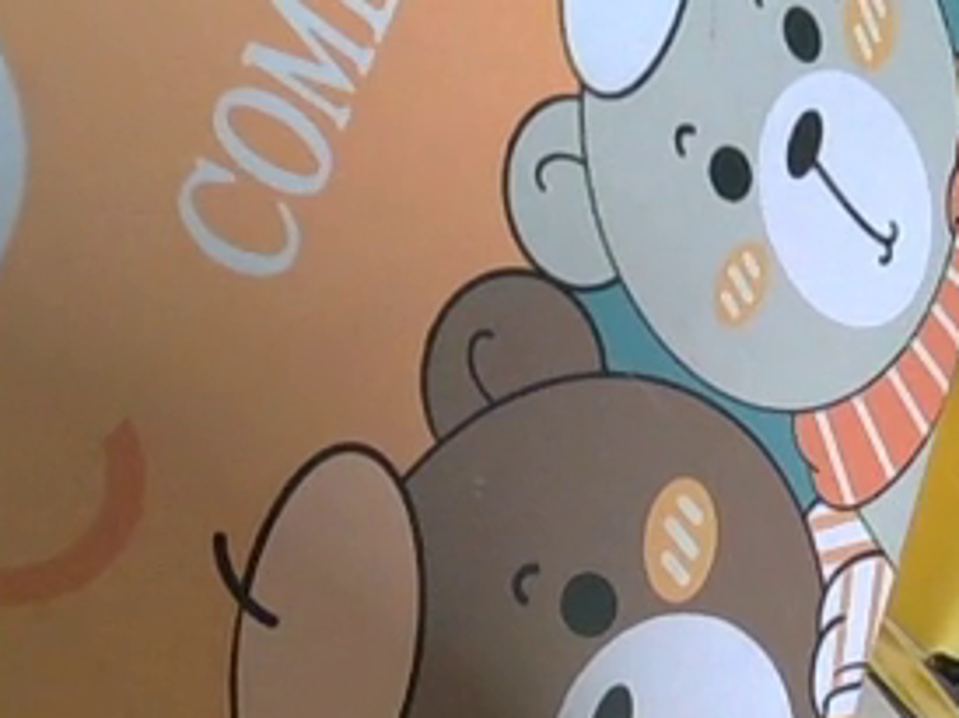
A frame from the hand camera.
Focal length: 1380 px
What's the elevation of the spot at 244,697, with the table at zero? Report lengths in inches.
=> 0.0 inches
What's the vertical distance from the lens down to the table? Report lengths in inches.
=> 2.9 inches
